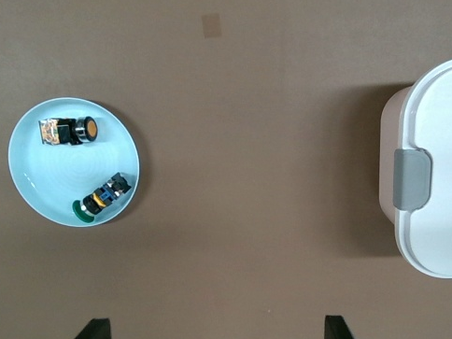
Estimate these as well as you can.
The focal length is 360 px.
Question: How much is the width of the light blue plate? No need to be exact. Use a full sentence.
Answer: From the image, the width of the light blue plate is estimated at 186 millimeters.

